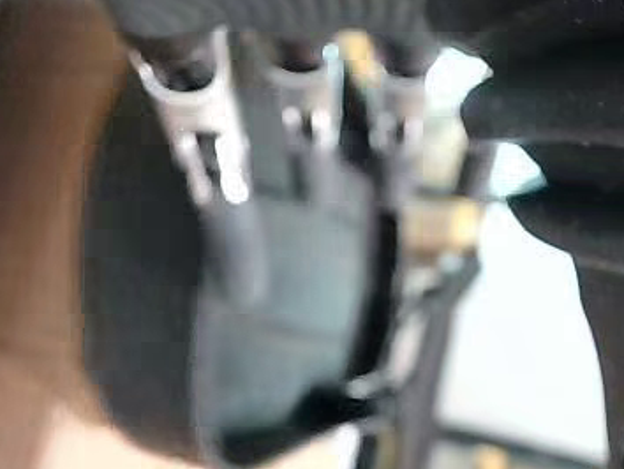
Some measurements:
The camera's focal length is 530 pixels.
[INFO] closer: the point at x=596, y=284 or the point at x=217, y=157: The point at x=596, y=284
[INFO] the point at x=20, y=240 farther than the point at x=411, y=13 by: 4.6 cm
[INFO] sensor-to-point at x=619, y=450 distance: 7.2 cm
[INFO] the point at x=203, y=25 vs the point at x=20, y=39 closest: The point at x=203, y=25
